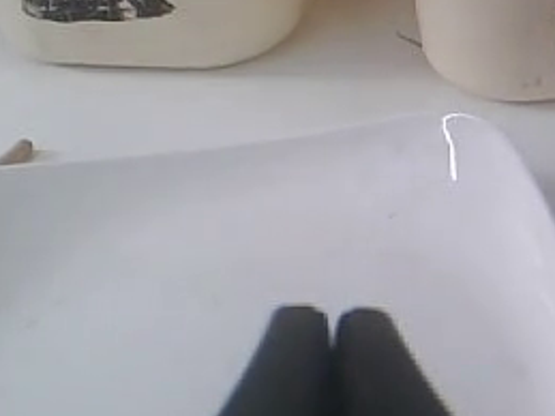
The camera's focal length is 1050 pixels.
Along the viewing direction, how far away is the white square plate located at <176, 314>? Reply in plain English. Maybe 33.8 cm.
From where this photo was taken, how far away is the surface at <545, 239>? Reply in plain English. I'd say 32.3 cm.
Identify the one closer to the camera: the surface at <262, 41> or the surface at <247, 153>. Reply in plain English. I'd say the surface at <247, 153>.
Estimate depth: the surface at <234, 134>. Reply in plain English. It's about 41.4 cm away.
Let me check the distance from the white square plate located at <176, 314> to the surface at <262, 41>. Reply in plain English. Approximately 15.1 cm.
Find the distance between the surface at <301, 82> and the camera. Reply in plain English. That's 43.4 cm.
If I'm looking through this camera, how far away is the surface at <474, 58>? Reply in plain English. That's 39.1 cm.
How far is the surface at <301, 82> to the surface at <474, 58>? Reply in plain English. About 7.8 cm, straight-line.
